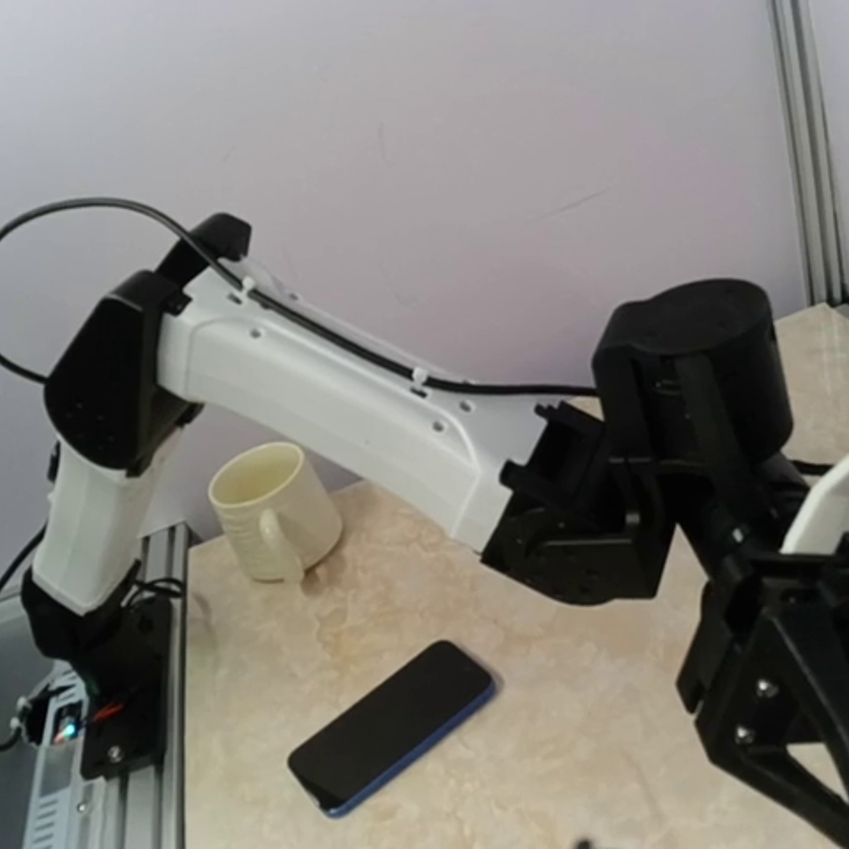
What is the maximum extent of the phone in metres?
Answer: 0.147
What's the depth of the phone in this frame in metres?
Answer: 0.598
